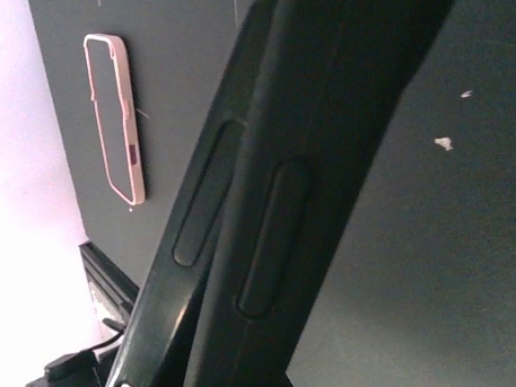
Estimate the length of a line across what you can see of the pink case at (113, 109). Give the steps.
Physical size ≈ 15.3 cm
Opposite edges: (103, 34), (127, 203)
Size in pixels = √((127 - 103)² + (203 - 34)²) = 171 px
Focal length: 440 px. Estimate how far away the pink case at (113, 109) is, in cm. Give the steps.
Distance = focal length × physical size / size in pixels = 440 × 15.3 / 171 = 39.4 cm
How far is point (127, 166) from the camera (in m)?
0.409
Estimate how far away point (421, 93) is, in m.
0.156
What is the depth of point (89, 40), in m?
0.391
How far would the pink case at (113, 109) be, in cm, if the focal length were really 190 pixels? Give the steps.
Distance = focal length × physical size / size in pixels = 190 × 15.3 / 171 = 17.0 cm
